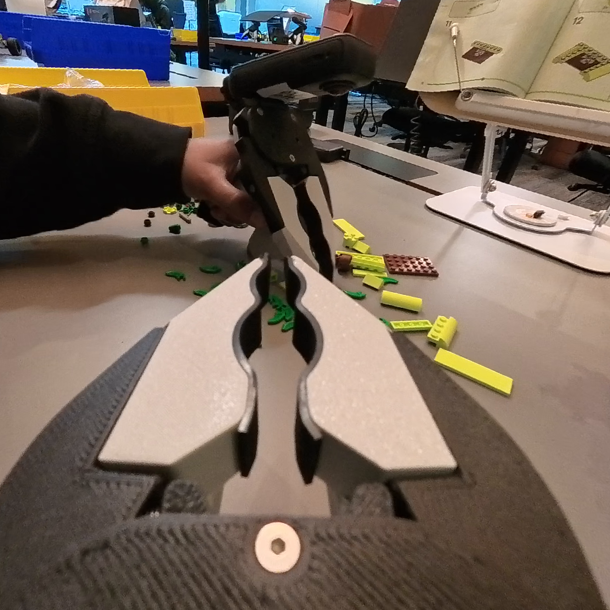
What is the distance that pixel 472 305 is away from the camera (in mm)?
334

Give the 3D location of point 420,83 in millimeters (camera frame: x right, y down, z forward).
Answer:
(135, -267, 443)

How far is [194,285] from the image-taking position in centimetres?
30.6

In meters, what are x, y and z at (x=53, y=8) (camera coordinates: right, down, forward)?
(-1.321, -1.560, 1.784)

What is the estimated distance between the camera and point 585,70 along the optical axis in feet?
1.178

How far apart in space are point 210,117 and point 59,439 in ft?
3.089

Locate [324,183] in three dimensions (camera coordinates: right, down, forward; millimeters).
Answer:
(16, -111, 333)

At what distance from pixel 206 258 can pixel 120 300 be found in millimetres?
91

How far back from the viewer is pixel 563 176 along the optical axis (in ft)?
11.226

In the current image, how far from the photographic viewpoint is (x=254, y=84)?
26.9 centimetres

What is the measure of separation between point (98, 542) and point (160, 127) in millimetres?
327

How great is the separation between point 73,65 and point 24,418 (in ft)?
2.842

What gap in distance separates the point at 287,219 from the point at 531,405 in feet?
0.676

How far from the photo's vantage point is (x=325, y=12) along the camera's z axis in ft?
6.916

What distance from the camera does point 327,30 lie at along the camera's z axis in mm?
2153

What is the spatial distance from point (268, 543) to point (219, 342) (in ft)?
0.153

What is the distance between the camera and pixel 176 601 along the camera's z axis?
0.045 meters

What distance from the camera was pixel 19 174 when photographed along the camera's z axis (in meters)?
0.263
